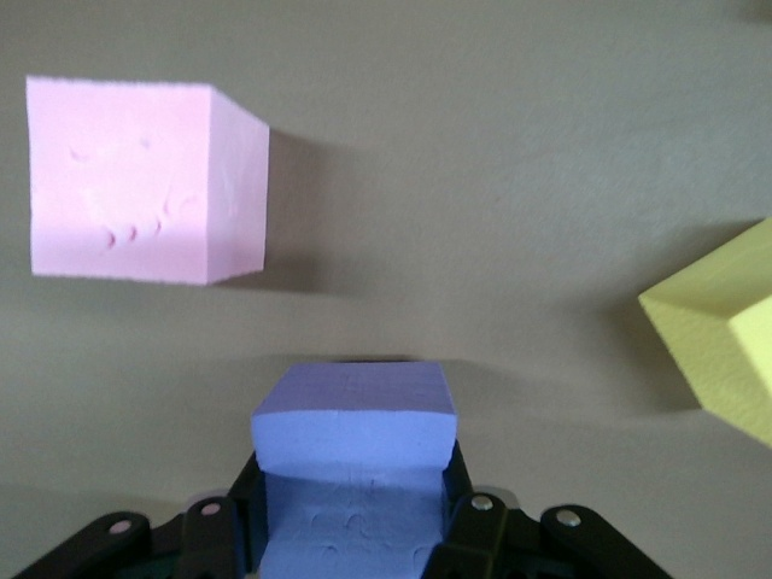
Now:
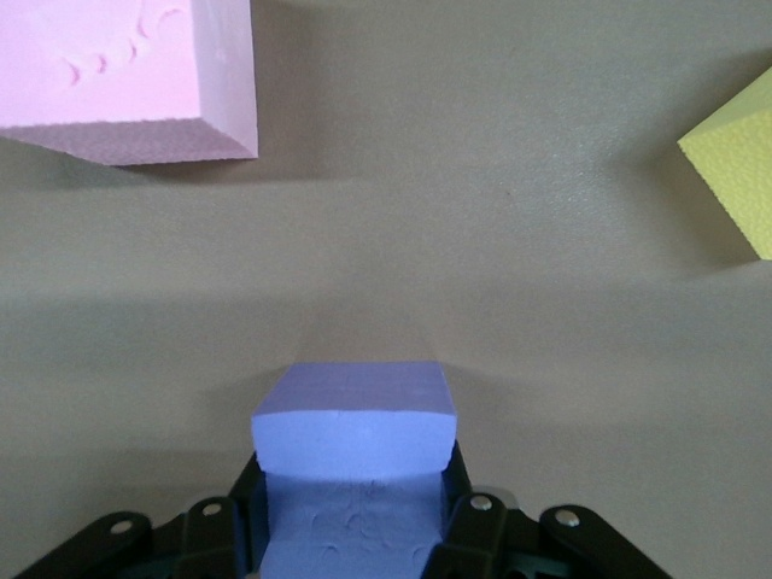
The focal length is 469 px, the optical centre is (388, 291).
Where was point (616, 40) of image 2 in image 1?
[595, 198]
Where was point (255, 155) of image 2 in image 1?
[261, 268]
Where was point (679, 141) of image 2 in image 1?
[640, 296]
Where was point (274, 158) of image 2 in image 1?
[278, 272]
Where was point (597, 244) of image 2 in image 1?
[555, 376]
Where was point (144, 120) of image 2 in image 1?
[162, 280]
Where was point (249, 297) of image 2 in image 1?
[246, 382]
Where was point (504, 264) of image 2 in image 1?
[469, 383]
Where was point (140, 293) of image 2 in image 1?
[155, 367]
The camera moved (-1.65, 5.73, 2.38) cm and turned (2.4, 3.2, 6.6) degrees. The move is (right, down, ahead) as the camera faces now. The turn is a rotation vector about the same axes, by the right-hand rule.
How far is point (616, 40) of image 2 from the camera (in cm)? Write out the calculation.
Same point in image 1: (595, 198)
Lens distortion: small
With the camera's turn undone = (595, 198) rotated by (-2.4, -3.2, -6.6) degrees = (552, 199)
Shift in y = 199 - 40 = 159 px
Pixels from centre = 199 - 291 = -92 px
Depth = (focal length * move down - pixels from centre * move ahead) / shift = (469 * 5.73 - (-92) * 2.38) / 159 = (2687.37 - (-218.96)) / 159 = 2906.33 / 159 = 18.3 cm
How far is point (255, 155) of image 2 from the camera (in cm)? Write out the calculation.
Same point in image 1: (261, 268)
Lens distortion: small
With the camera's turn undone = (261, 268) rotated by (-2.4, -3.2, -6.6) degrees = (232, 304)
Shift in y = 304 - 155 = 149 px
Pixels from centre = 304 - 291 = 13 px
Depth = (focal length * move down - pixels from centre * move ahead) / shift = (469 * 5.73 - 13 * 2.38) / 149 = (2687.37 - 30.94) / 149 = 2656.43 / 149 = 17.8 cm
